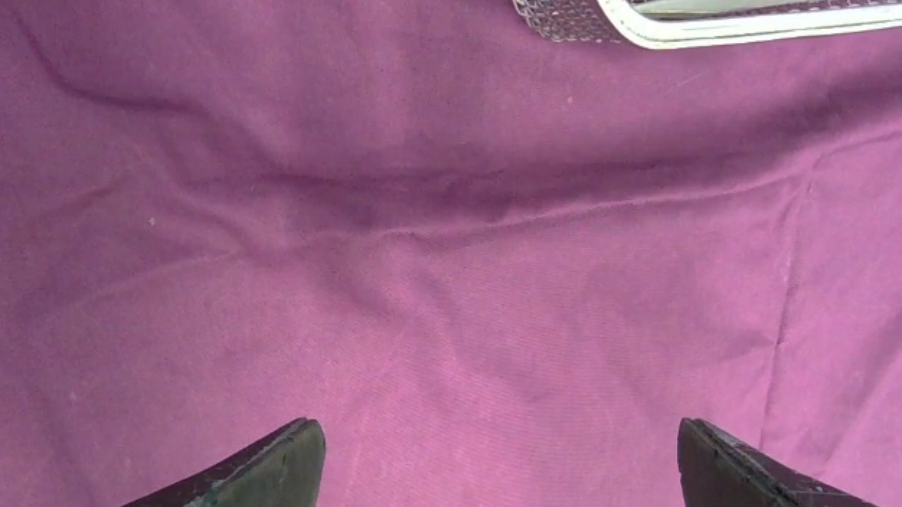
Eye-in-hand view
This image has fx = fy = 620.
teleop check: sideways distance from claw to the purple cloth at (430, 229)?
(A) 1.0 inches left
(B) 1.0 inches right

(A)

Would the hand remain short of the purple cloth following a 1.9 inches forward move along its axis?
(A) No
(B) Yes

(B)

